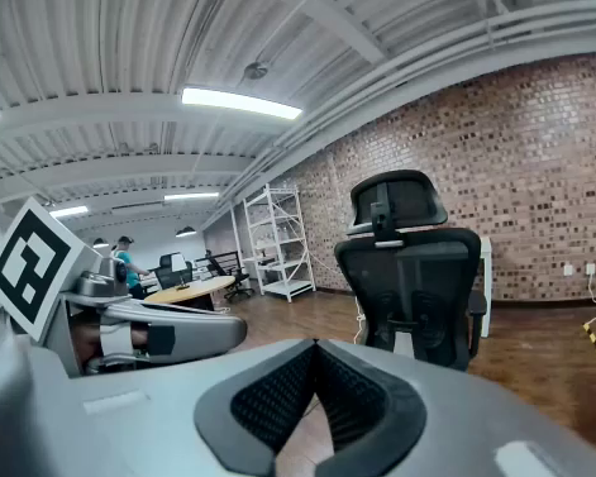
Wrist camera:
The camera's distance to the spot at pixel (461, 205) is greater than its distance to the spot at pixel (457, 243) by 1.09 m.
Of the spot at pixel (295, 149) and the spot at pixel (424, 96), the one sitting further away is the spot at pixel (295, 149).
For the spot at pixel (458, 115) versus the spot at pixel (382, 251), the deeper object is the spot at pixel (458, 115).
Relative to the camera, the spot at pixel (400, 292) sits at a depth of 0.64 m.
